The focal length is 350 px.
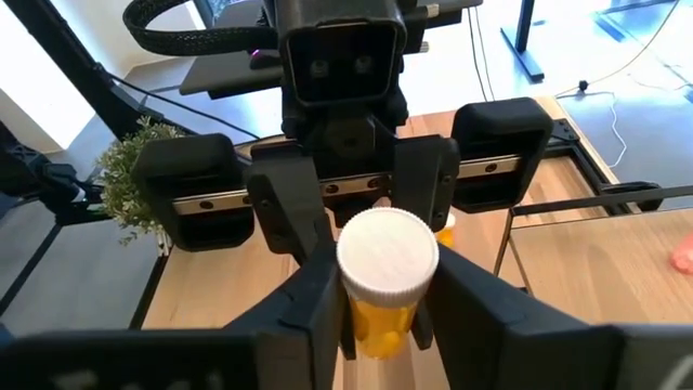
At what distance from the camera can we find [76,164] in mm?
2428

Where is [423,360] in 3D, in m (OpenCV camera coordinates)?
(0.087, 0.204, 0.432)

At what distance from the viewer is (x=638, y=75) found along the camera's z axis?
2.076 meters

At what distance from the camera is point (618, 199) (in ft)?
1.159

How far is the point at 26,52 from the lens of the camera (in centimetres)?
234.1

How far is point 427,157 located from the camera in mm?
151

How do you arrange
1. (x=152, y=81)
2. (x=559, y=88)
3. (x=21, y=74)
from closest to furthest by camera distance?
(x=559, y=88), (x=21, y=74), (x=152, y=81)

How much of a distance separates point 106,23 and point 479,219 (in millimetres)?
3526

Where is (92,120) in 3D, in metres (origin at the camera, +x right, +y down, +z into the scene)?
(-2.124, -0.605, 2.827)

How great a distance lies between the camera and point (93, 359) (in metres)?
0.035

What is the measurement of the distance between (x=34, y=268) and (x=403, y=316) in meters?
2.375

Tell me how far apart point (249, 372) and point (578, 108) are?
2374 millimetres

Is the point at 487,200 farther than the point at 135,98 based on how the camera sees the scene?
No

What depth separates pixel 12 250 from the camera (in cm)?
188.8

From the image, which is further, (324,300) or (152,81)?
(152,81)

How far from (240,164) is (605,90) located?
249.5 cm

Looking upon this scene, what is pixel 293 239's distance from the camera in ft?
0.463

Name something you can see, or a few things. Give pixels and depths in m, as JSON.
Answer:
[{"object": "white cap", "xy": [387, 255], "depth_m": 0.087}]
